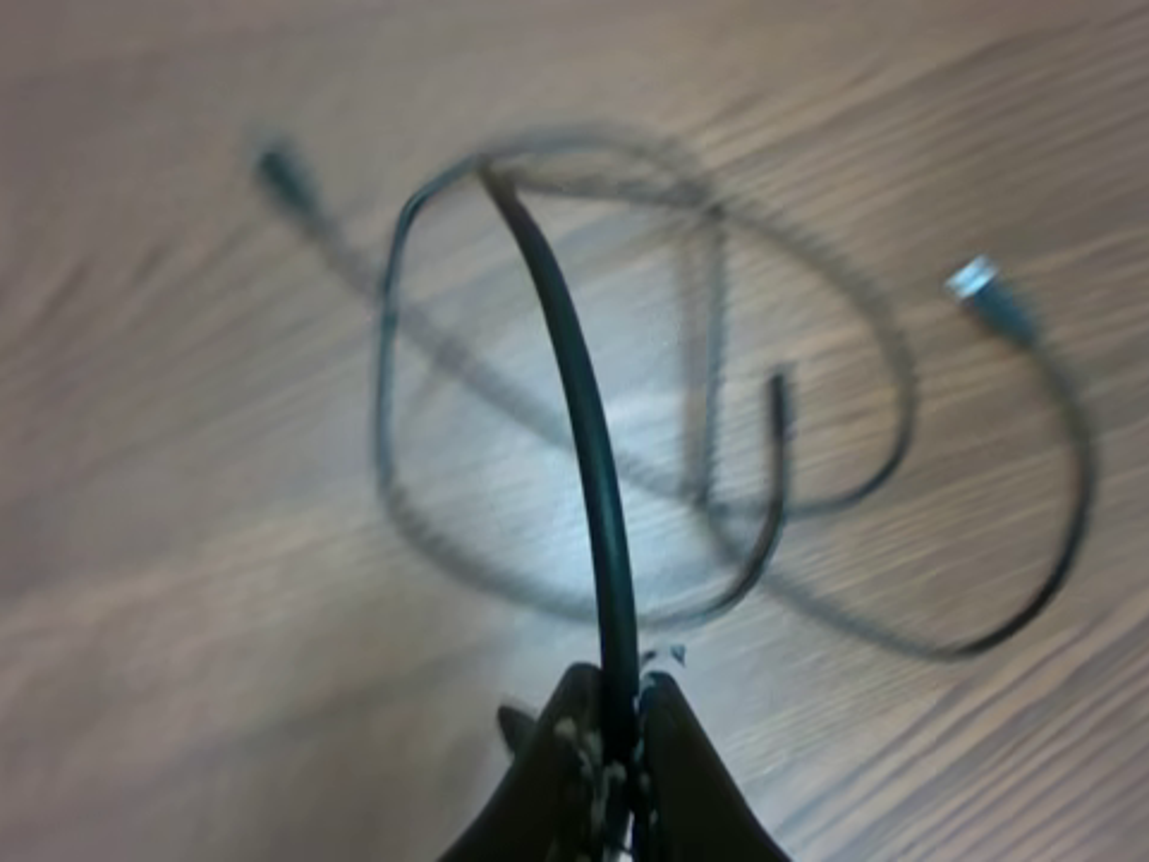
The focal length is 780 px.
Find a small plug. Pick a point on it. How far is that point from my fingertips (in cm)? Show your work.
Where the fingertips would meet: pixel (624, 708), depth ≈ 9.5 cm
Small plug: pixel (982, 295), depth ≈ 37.3 cm
Ahead = object depth − fingertip depth = 37.3 − 9.5 = 27.8 cm
Right of the fingertips ≈ 17.0 cm
Down from the fingertips ≈ -10.0 cm
Total distance = √(ahead² + right² + down²) = √(27.8² + 17.0² + (-10.0)²) = 34.1 cm
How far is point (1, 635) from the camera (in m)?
0.27
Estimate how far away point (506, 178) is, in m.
0.34
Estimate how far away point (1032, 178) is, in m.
0.39
